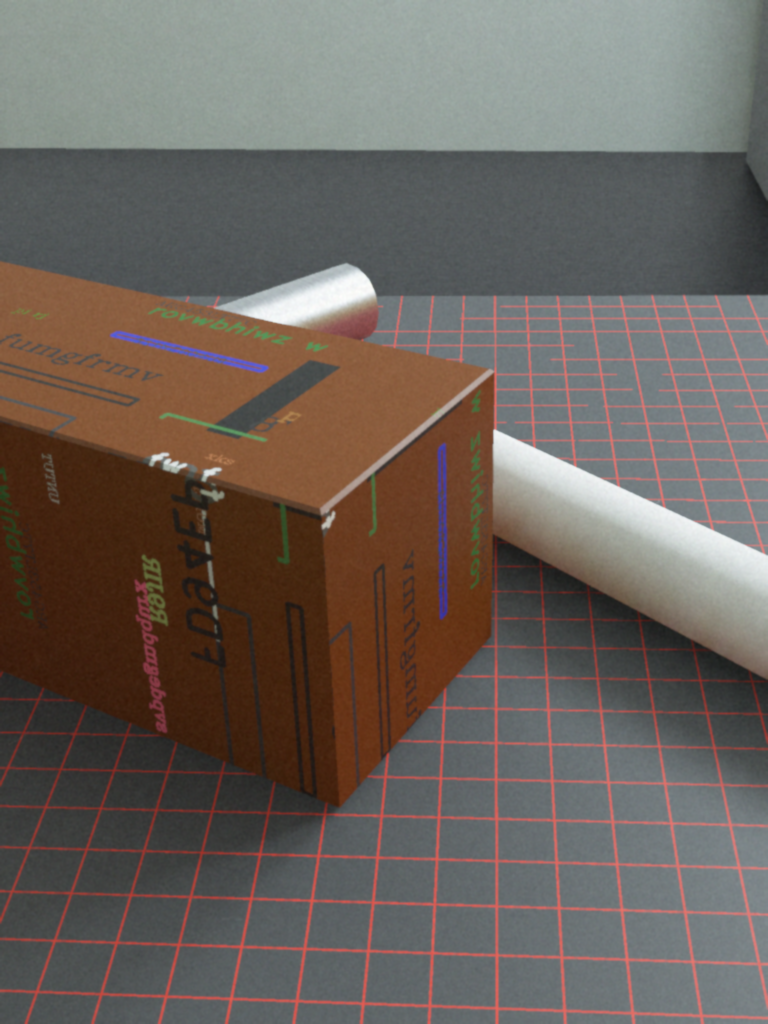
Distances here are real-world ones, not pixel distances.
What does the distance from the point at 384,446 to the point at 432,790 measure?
7.4 centimetres

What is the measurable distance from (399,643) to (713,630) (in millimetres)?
74

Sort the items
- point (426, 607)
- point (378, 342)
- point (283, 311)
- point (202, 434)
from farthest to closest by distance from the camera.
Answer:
point (378, 342) > point (283, 311) > point (426, 607) > point (202, 434)

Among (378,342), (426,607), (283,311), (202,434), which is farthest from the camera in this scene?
(378,342)

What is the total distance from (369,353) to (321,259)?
2.419 m

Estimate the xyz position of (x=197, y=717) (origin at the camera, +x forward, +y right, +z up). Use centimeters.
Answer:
(29.1, -3.9, -4.4)

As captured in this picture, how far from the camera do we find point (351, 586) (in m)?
0.261

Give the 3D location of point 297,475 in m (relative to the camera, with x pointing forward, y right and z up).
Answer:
(0.255, -0.016, 0.007)

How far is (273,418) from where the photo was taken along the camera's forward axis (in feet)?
0.904

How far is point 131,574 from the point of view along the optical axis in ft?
0.920

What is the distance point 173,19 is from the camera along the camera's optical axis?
10.483 ft

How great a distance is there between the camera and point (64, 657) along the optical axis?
0.307 m

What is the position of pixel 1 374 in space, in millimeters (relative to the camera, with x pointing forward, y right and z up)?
(297, -83, 30)

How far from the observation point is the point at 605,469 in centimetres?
39.8

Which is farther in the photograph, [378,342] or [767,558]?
[378,342]

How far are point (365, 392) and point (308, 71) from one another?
3107mm

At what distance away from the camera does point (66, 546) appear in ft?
0.943

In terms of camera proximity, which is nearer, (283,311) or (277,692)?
(277,692)

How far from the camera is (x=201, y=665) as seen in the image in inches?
11.11

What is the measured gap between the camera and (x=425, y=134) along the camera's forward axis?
3262 millimetres

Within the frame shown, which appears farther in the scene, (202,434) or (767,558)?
(767,558)

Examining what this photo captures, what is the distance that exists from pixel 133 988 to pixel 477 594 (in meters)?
0.117

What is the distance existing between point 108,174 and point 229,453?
10.132 feet
